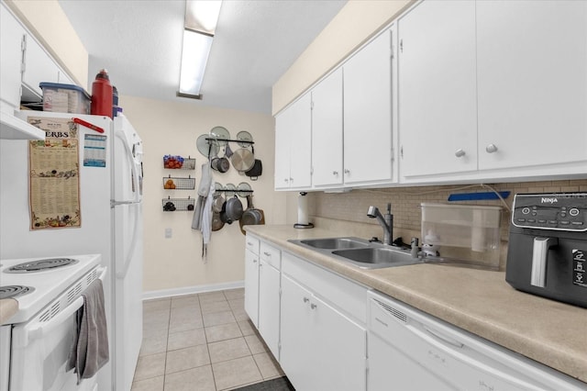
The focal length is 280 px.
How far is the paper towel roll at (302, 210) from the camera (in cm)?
299.2
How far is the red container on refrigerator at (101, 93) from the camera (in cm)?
167.5
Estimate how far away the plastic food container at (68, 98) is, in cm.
156.2
